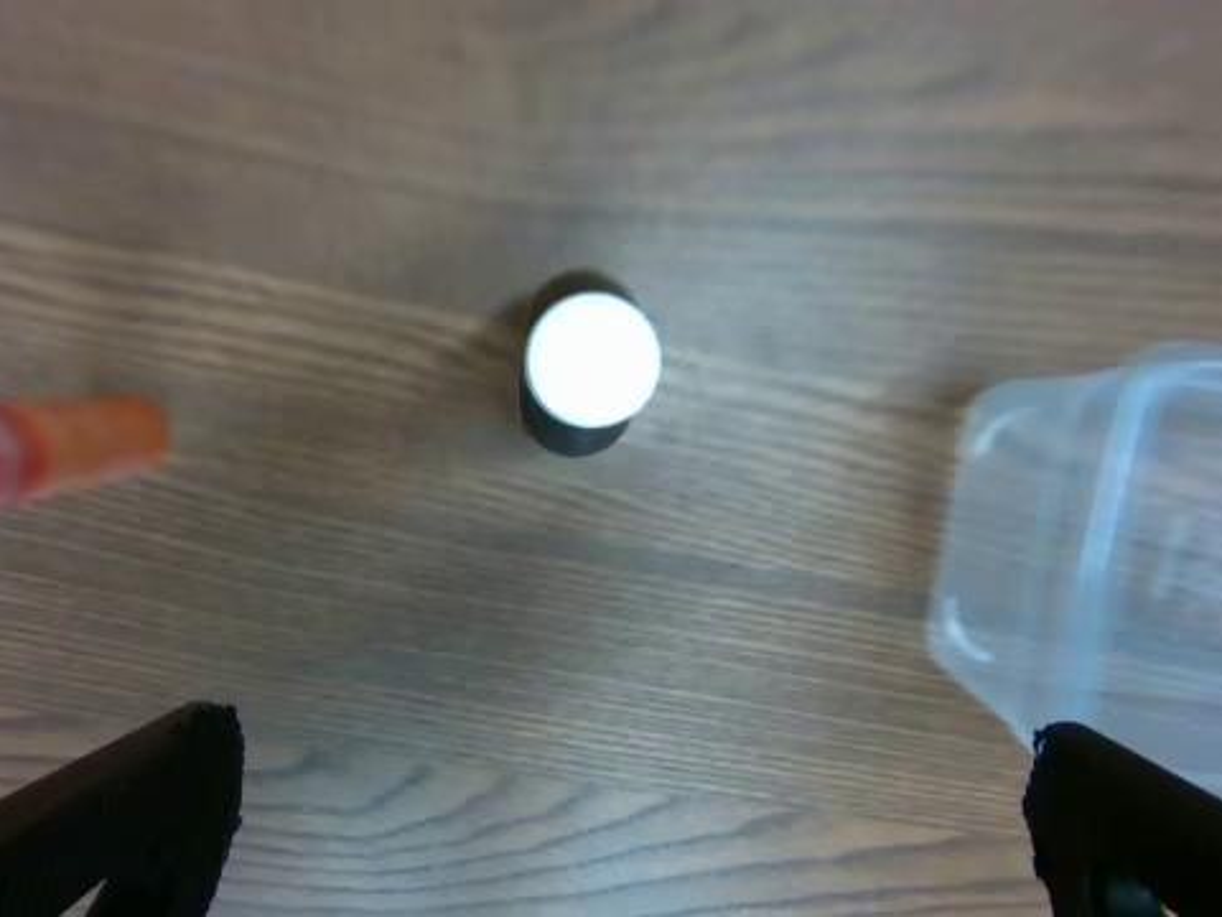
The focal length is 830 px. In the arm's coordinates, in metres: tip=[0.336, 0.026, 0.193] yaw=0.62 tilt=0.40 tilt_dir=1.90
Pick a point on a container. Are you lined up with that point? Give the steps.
Container: pixel (1185, 599)
Going straight down, the gripper lands at: (562, 512)
Error right in the image: about 0.248 m
Error up in the image: about -0.038 m
Image right, in the arm's axes = (cos(yaw), sin(yaw)) = (cos(0.62), sin(0.62)) = (0.814, 0.581)
Image up, in the arm's axes = (-sin(yaw), cos(yaw)) = (-0.581, 0.814)
Move = error right * image right + error up * image up = 0.248 * (0.814, 0.581) + (-0.038) * (-0.581, 0.814) = (0.224, 0.113) m
New position = tip + move = (0.336, 0.026) + (0.224, 0.113) = (0.560, 0.139) m
Distance to move = sqrt(0.224^2 + 0.113^2) = 0.251 m
Lined up (within 0.02 m)? 0.251 >= 0.02, so no
